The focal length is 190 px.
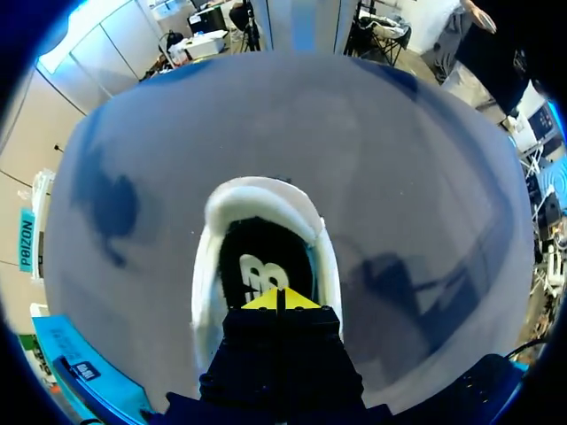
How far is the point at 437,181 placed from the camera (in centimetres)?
18.8

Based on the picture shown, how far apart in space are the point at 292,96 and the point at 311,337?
0.892 ft

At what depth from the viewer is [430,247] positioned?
0.564ft

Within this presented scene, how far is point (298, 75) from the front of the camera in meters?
0.237

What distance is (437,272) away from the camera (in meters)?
0.164

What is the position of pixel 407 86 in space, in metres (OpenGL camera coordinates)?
(0.239, 0.248, -0.228)

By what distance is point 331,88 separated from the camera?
22.7 centimetres

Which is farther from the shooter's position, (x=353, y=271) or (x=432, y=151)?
(x=432, y=151)

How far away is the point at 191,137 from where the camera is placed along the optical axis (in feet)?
0.725

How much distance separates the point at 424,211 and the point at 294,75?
0.274 metres

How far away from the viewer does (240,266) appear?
0.106m

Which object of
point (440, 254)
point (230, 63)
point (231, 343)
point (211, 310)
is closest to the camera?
point (231, 343)

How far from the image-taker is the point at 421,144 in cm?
20.0

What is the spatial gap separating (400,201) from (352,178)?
0.211ft

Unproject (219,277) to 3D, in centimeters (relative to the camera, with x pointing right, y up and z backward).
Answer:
(-3.8, -3.7, -10.5)

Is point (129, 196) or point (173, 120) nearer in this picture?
point (129, 196)

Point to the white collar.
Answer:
[256,189]

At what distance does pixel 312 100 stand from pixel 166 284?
11.99 inches

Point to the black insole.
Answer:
[252,266]
